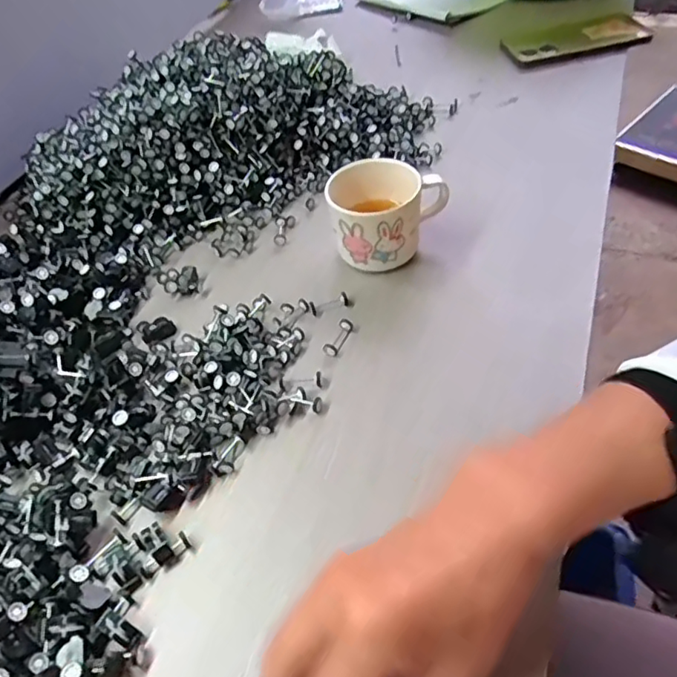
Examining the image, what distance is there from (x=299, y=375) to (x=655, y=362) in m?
0.224

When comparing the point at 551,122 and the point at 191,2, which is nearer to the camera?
the point at 551,122

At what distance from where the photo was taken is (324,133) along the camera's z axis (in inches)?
22.32

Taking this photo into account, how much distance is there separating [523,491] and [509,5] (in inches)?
28.44

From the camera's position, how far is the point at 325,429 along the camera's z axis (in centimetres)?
38.6

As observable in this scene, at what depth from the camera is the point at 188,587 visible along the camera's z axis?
0.330 metres

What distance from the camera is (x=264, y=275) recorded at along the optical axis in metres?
0.491

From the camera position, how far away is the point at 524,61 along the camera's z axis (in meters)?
0.675

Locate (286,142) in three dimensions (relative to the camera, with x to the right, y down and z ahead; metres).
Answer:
(-0.050, -0.191, 0.572)

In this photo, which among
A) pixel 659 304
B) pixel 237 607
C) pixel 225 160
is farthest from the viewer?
pixel 659 304

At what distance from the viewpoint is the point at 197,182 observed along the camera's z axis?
541 mm

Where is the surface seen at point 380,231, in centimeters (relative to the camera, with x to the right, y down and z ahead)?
(3.2, -8.1, 44.3)

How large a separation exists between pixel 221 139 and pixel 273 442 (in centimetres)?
30.6

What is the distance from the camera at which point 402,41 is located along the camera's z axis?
74.2 centimetres

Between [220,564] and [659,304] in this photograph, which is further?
[659,304]

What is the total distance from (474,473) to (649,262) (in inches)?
53.76

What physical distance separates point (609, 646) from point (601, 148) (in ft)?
1.481

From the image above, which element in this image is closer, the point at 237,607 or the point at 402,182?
the point at 237,607

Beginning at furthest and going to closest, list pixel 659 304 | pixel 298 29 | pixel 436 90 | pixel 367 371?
pixel 659 304 → pixel 298 29 → pixel 436 90 → pixel 367 371

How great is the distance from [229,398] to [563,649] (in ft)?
1.193

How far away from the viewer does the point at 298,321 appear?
1.494 ft

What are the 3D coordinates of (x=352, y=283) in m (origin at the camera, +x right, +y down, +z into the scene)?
(0.012, -0.045, 0.473)

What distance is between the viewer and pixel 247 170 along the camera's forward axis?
1.802ft
